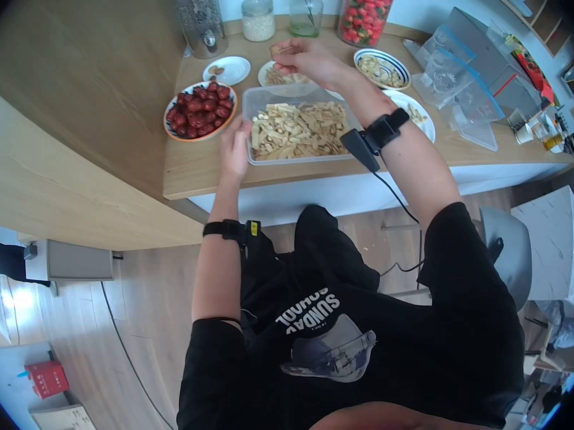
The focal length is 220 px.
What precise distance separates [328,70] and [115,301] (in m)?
1.753

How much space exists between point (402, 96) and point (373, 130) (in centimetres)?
34.5

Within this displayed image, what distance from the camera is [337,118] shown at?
16.88 inches

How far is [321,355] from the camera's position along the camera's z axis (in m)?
0.294

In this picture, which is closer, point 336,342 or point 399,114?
point 399,114

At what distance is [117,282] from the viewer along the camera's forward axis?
1.144 m

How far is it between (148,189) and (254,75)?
1.310ft

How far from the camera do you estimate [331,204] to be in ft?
2.822

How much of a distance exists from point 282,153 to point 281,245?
2.803ft

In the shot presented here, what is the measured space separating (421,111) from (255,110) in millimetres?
435

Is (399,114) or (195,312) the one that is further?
(195,312)

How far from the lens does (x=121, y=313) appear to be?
44.01 inches

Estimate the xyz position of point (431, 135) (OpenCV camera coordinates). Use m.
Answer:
(0.374, -0.200, 0.451)

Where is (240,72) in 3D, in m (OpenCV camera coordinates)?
(-0.124, -0.383, 0.495)

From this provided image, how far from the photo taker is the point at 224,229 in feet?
1.155

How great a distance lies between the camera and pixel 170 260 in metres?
1.206

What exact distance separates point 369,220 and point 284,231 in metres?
0.519

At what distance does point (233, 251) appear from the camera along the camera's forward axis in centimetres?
35.4

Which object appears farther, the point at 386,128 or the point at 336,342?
the point at 336,342

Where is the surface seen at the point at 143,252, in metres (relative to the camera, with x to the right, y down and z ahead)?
(-0.905, 0.244, 1.173)

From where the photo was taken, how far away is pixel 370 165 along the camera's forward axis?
11.87 inches
